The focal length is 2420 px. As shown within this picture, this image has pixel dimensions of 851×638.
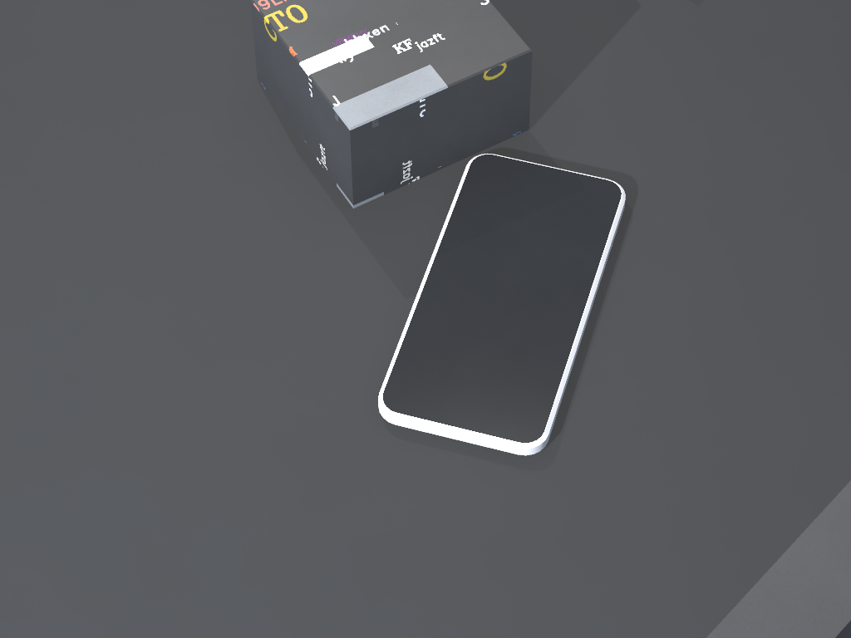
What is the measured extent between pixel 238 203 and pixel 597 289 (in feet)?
0.569

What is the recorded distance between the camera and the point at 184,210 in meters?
1.125

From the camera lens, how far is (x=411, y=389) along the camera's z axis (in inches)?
41.41

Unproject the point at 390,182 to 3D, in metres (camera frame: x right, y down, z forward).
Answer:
(-0.016, -0.064, 1.124)

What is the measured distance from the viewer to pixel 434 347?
1065mm

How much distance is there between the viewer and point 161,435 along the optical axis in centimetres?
104.8

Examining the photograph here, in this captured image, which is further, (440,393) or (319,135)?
(319,135)

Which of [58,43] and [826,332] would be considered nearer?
[826,332]

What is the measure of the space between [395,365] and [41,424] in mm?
156

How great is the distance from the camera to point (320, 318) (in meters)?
1.086

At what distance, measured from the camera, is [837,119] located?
3.797 ft

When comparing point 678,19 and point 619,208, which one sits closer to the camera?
point 619,208

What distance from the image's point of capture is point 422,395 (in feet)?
3.444

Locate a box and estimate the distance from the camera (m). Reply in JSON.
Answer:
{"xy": [392, 84], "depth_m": 1.097}

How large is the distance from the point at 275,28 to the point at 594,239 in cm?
17.7

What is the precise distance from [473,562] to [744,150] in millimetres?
263

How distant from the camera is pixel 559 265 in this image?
43.04 inches

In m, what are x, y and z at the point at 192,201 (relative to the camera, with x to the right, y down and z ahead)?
(-0.109, -0.055, 1.128)
